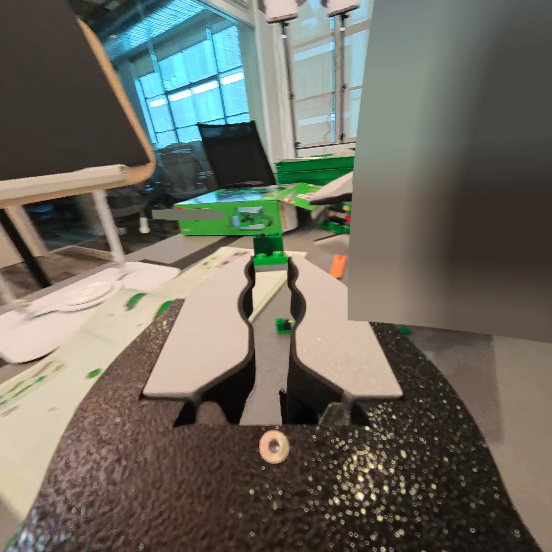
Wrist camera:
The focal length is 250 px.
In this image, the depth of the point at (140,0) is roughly 129.7 inches.
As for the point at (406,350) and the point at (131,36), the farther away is the point at (131,36).
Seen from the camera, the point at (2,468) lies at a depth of 6.4 inches.
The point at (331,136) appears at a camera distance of 158.1 inches.
